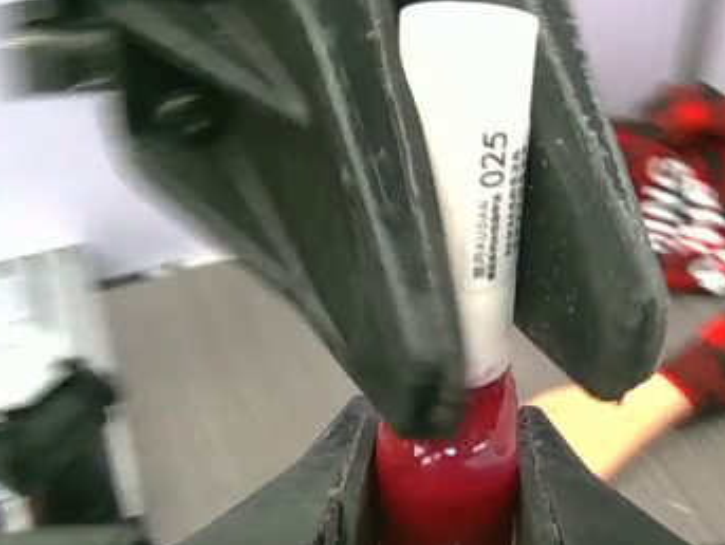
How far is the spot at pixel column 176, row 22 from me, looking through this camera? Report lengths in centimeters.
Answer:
12.1
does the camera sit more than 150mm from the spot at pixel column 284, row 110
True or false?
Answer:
False.
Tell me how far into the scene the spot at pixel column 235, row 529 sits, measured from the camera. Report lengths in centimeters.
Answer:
8.7
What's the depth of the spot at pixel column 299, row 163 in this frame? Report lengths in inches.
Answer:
4.0
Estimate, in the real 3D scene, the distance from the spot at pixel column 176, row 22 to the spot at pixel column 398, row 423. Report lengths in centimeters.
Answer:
6.7
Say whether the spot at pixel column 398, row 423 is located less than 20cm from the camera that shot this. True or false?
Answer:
True.
